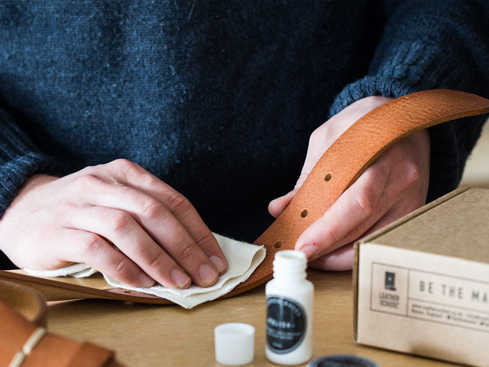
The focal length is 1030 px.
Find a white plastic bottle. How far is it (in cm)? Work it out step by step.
Pixel: (289, 309)
Edges: (289, 365), (290, 251)
Size in the image = sqrt((290 - 289)^2 + (365 - 251)^2) = 114 px
Actual size ≈ 6.6 cm
Distance = focal length * actual size / size in the image = 1030 * 6.6 / 114 = 59.6 cm
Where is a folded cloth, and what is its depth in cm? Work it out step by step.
Pixel: (191, 294)
Edges: (26, 272), (263, 258)
Size in the image = sqrt((263 - 26)^2 + (272 - 258)^2) = 237 px
Actual size ≈ 17.0 cm
Distance = focal length * actual size / size in the image = 1030 * 17.0 / 237 = 73.9 cm
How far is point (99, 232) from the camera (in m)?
0.73
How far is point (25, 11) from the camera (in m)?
0.91
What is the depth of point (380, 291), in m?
0.61
